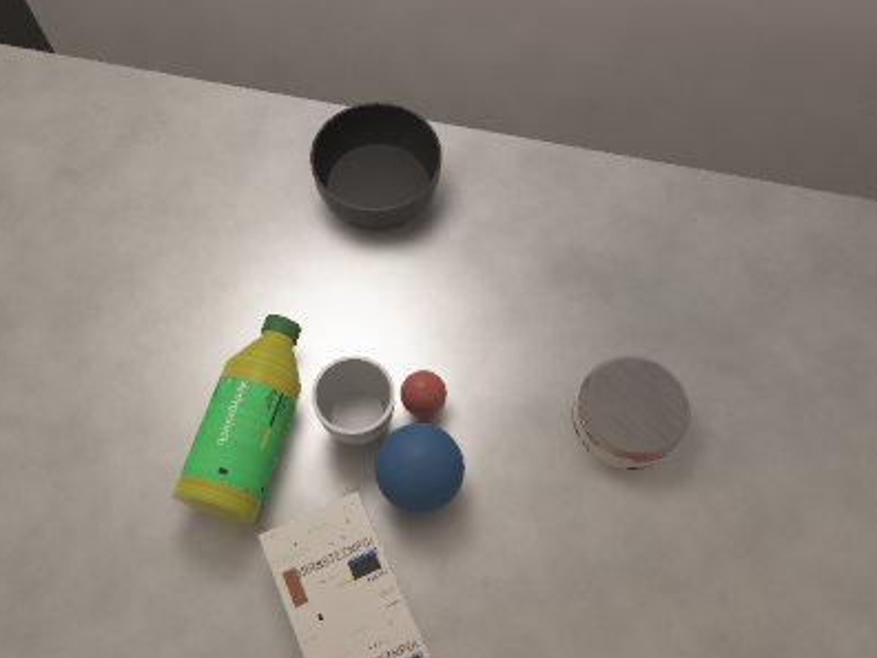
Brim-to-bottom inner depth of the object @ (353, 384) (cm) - 4.9cm
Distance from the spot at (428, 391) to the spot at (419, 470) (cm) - 7.6cm
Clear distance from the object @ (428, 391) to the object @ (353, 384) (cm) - 0.8cm
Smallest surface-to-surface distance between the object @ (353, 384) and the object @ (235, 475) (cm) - 1.5cm
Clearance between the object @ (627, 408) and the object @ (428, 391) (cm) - 10.1cm
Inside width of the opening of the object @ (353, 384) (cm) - 5.6cm
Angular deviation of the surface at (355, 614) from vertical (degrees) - 90°
